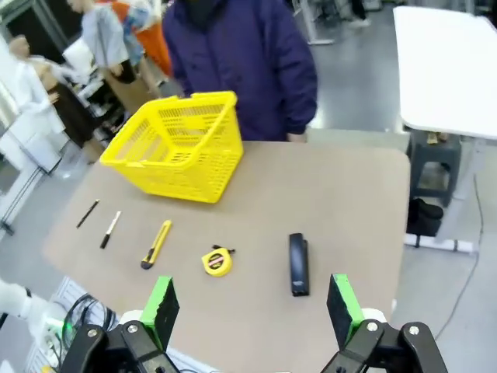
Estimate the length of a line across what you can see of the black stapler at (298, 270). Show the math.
Actual size ~ 11.8 cm
Edges: (297, 233), (300, 295)
Apparent size = sqrt((300 - 297)**2 + (295 - 233)**2) = 62 px
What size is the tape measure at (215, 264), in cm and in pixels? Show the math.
Actual size ~ 6.7 cm
Edges: (213, 275), (220, 246)
Apparent size = sqrt((220 - 213)**2 + (275 - 246)**2) = 30 px
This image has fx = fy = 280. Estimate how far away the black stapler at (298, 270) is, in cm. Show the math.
Depth = focal length * actual size / apparent size = 280 * 11.8 / 62 = 53.3 cm
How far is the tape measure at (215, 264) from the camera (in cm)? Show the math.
Depth = focal length * actual size / apparent size = 280 * 6.7 / 30 = 62.5 cm
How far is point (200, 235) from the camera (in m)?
0.683
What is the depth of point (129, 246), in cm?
74.3
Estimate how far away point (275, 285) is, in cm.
54.1
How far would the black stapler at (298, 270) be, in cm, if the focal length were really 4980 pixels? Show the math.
Depth = focal length * actual size / apparent size = 4980 * 11.8 / 62 = 947.8 cm
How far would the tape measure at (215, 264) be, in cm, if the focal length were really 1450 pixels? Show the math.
Depth = focal length * actual size / apparent size = 1450 * 6.7 / 30 = 323.8 cm
